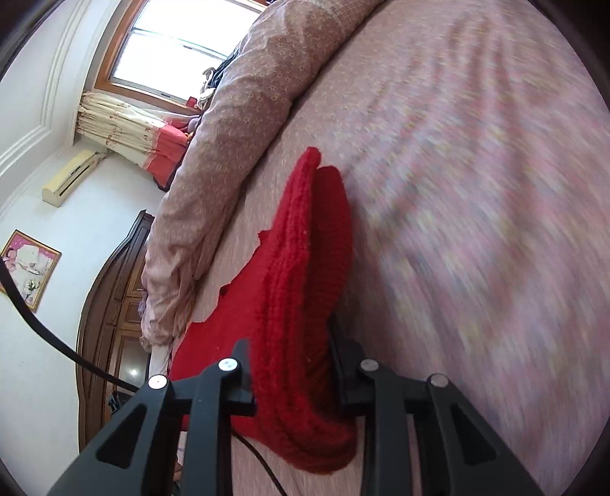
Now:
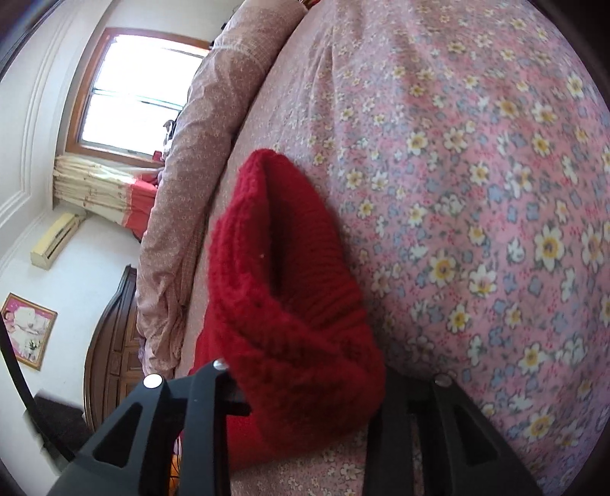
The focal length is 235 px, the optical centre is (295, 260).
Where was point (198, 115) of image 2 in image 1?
[255, 70]
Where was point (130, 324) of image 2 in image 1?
[135, 274]
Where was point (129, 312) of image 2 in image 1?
[136, 261]
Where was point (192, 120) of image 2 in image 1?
[246, 74]
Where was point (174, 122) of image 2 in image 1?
[216, 71]
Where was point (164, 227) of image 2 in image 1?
[190, 197]
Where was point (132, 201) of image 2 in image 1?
[158, 145]
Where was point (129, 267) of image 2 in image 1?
[143, 212]
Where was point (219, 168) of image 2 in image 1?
[268, 139]
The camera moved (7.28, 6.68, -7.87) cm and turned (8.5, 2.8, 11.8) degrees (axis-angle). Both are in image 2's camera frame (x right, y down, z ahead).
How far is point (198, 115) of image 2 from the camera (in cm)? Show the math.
Same point in image 1: (255, 70)
Lens distortion: too large to triangulate
Depth by eye ~ 44.8 cm
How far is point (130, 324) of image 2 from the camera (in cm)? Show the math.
Same point in image 1: (135, 274)
Lens distortion: too large to triangulate
Depth by eye ~ 148.8 cm
